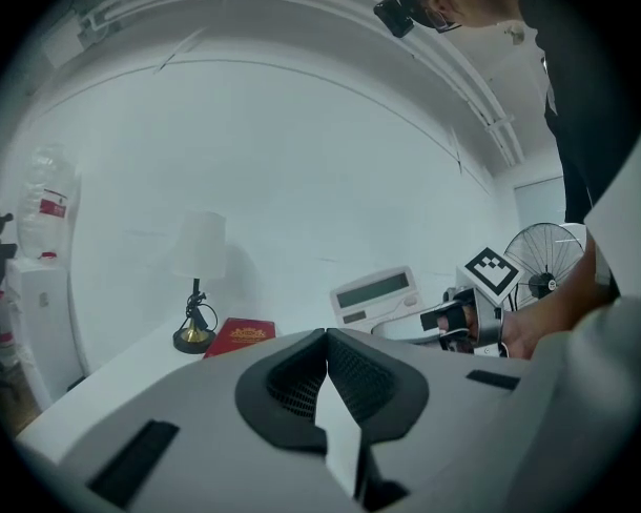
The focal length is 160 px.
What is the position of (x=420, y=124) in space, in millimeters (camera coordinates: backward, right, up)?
(-974, 857, 1124)

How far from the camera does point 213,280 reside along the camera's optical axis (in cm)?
49.8

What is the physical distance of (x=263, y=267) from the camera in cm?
55.8

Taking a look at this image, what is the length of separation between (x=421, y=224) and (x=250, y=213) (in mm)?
907

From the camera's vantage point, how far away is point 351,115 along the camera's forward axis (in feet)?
2.409

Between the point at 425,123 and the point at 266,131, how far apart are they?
140.3cm

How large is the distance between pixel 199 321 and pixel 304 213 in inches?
20.11

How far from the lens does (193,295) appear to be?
36.8cm

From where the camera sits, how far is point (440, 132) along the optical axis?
1.088 m

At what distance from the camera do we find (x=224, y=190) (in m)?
0.520

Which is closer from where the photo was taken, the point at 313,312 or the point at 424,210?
the point at 313,312

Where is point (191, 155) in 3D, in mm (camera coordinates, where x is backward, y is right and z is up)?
(-471, -524, 411)

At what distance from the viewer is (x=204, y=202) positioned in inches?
19.45

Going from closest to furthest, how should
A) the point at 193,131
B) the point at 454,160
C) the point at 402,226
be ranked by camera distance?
the point at 193,131
the point at 402,226
the point at 454,160

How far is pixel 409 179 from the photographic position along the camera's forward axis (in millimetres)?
835

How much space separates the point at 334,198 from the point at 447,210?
907 millimetres

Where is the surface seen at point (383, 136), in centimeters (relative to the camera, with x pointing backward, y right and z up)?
(-80.0, 38.7, 74.4)

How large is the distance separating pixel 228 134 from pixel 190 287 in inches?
25.29

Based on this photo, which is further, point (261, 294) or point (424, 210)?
point (424, 210)

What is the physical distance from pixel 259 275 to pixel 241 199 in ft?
0.972

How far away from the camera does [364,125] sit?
757 millimetres

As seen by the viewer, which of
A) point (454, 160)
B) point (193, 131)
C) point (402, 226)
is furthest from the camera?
point (454, 160)

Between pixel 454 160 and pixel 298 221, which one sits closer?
pixel 298 221
